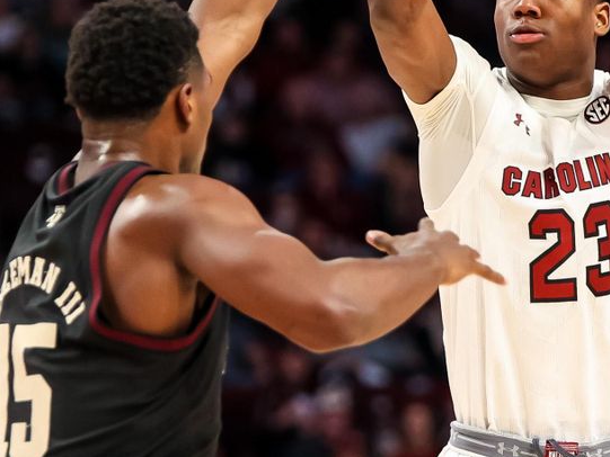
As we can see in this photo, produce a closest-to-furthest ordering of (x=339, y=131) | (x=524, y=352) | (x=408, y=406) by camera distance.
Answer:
(x=524, y=352) < (x=408, y=406) < (x=339, y=131)

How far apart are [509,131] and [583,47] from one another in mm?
439

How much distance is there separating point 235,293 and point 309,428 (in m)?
14.5

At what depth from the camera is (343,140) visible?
2799cm

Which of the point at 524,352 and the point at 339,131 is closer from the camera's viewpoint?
the point at 524,352

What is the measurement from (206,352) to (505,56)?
2.76m

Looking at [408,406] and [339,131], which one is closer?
[408,406]

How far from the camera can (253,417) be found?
2197 centimetres

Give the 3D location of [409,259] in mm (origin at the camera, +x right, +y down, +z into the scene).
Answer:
(257, 76, 7435)

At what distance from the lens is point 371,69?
29719 millimetres

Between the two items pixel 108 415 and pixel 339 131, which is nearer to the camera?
pixel 108 415

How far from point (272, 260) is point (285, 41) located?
22241 mm

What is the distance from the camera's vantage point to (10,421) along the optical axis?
751cm

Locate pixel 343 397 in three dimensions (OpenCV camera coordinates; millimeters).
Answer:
(276, 1221, 21874)

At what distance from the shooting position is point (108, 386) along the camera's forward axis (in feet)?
23.9

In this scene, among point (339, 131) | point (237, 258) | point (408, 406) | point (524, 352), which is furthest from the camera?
point (339, 131)

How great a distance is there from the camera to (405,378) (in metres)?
23.5

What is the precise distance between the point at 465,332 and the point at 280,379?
42.4ft

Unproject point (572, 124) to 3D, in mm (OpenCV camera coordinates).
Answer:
(871, -340, 9895)

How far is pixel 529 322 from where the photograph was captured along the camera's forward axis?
9.50 m

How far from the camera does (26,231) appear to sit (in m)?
7.84

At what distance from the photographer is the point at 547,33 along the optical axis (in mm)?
9775

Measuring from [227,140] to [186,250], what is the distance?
19029 millimetres
